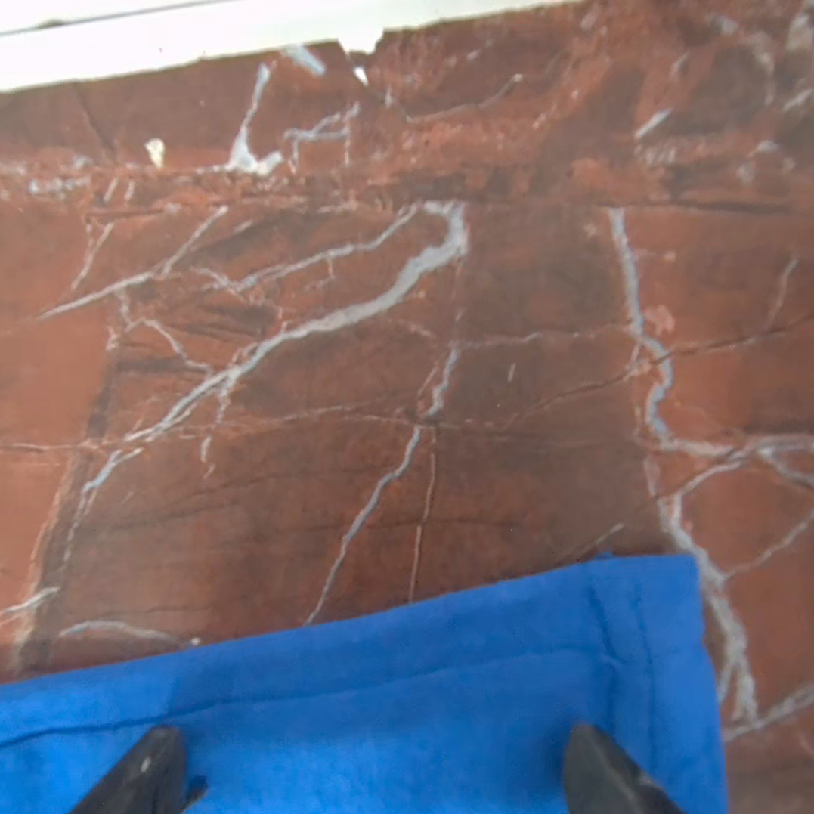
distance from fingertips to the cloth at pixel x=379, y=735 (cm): 0.4
